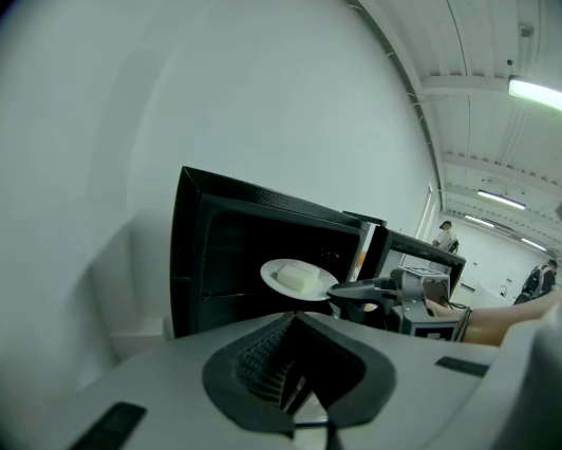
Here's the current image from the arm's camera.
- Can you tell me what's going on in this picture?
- A hand-held gripper is holding a white plate with a pale block on it in front of an open black microwave-like oven on a white table, with people in the background.
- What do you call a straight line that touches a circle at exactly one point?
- It is called a tangent.
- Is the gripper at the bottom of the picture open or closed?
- It looks open
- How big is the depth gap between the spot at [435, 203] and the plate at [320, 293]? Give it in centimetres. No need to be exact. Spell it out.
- two hundred eighty centimetres
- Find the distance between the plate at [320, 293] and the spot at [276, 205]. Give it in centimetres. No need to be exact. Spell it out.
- sixteen centimetres
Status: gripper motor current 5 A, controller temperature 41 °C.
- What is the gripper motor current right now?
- 5 A
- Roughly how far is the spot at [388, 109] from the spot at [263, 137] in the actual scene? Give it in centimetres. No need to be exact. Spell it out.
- one hundred twenty-four centimetres
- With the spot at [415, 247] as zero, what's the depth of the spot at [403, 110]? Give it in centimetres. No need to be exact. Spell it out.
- eighty-eight centimetres
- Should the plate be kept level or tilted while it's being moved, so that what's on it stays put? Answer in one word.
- Level
